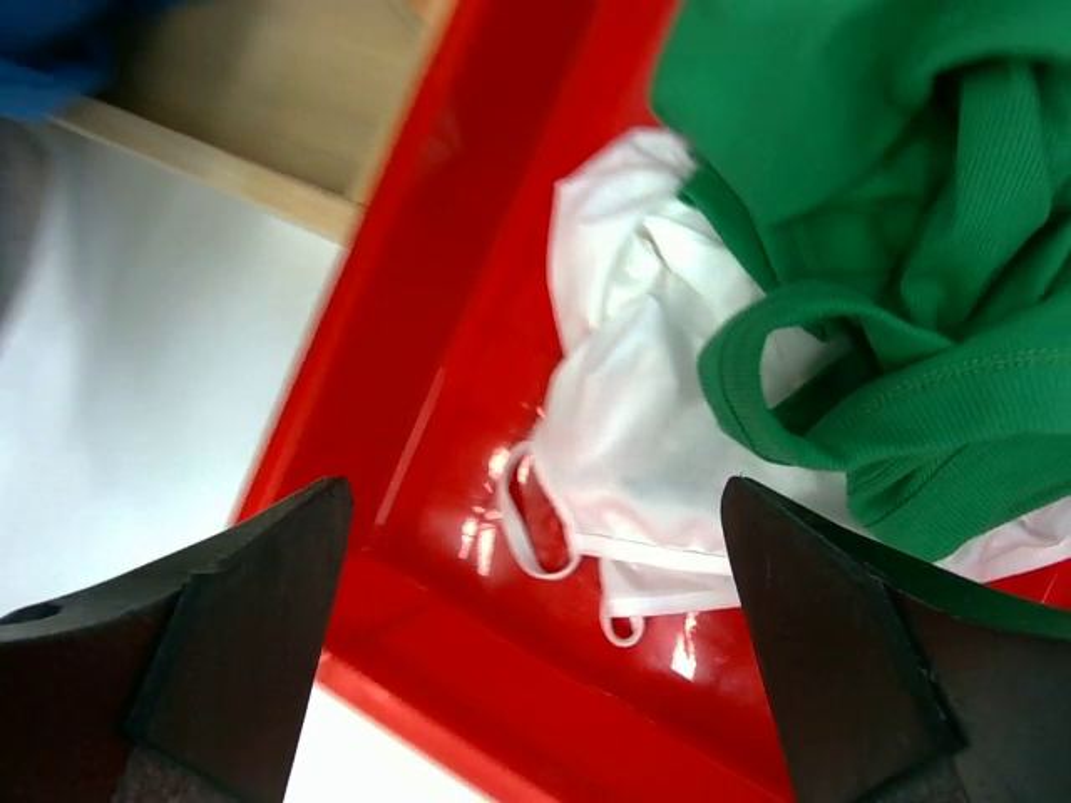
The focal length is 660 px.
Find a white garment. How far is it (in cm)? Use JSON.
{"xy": [633, 459], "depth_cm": 24.3}
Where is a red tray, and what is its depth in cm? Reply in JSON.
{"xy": [486, 661], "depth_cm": 26.1}
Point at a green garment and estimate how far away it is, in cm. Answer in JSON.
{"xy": [882, 141], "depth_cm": 19.5}
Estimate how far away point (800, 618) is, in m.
0.11
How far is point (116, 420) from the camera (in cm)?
35.8
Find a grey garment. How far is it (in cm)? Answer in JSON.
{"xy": [20, 221], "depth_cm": 39.4}
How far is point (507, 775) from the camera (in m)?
0.21
